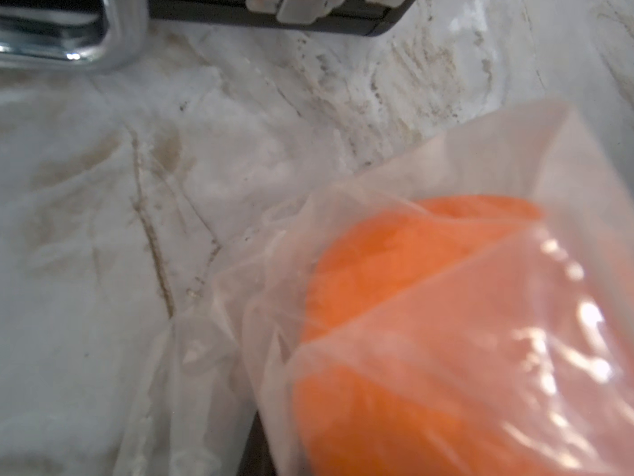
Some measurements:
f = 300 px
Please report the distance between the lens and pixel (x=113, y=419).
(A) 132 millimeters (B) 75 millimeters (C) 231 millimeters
(B)
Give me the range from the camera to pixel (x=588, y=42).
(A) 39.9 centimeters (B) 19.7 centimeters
(B)
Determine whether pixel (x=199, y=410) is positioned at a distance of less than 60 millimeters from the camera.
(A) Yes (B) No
(B)
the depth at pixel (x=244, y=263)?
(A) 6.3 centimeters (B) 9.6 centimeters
(B)
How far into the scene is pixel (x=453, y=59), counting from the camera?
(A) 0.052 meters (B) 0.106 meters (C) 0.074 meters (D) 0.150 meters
(D)
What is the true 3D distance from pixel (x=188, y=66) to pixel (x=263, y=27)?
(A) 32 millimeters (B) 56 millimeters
(A)
